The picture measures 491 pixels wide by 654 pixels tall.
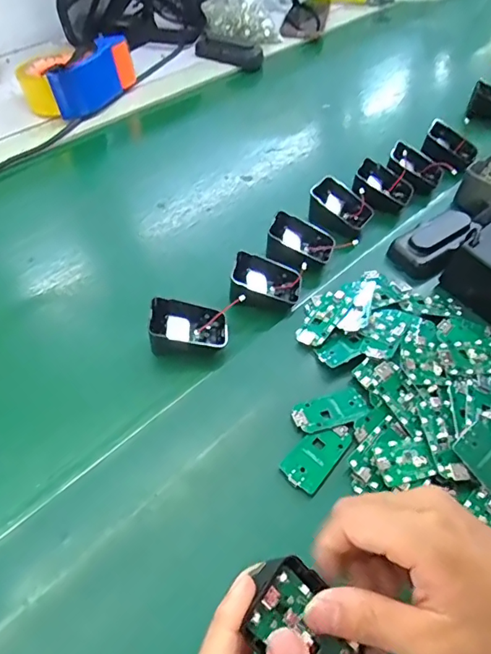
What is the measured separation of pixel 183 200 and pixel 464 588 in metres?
0.483

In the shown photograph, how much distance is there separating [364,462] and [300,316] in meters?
0.150

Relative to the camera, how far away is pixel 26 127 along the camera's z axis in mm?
671

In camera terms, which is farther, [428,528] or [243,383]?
[243,383]

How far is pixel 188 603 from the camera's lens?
0.321 meters

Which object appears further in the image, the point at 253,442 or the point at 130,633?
the point at 253,442

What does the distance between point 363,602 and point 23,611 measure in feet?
0.706

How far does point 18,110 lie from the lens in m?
0.698

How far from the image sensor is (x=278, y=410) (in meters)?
0.404

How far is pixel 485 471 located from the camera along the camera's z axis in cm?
36.8

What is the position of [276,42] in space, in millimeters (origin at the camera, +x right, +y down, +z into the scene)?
(53, -492, 846)

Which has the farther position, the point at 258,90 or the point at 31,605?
the point at 258,90

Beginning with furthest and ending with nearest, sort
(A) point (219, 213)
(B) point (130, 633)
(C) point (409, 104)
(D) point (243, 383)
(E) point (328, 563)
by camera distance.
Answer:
(C) point (409, 104)
(A) point (219, 213)
(D) point (243, 383)
(B) point (130, 633)
(E) point (328, 563)

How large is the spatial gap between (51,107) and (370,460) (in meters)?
0.594

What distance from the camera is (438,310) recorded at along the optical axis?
0.469 metres

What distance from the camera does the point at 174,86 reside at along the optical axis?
0.782 meters

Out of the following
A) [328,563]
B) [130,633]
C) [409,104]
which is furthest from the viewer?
[409,104]

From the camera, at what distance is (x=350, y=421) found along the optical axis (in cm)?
39.5

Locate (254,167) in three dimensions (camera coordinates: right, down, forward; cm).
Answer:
(1.1, -20.3, 62.4)

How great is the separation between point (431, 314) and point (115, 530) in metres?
0.332

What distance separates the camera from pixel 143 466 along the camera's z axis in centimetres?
36.6

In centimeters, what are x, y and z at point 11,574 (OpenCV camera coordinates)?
(-15.2, 16.1, 31.8)

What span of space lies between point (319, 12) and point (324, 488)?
3.378 feet
